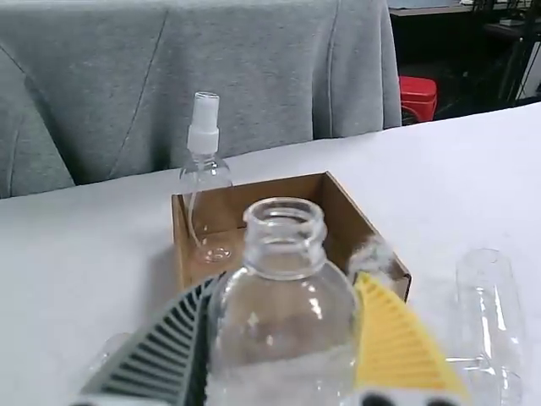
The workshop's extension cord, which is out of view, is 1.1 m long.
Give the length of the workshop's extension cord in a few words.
1.1 m
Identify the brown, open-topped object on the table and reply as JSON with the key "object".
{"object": "cardboard box"}
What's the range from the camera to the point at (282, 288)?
Around 0.097 meters.
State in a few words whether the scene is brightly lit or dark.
Brightly lit
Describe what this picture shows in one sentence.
A gripper with one dark and one yellow finger is at a clear open-necked bottle over a white table, with an open cardboard box, more clear bottles and grey fabric behind it.
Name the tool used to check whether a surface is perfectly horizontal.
A spirit level
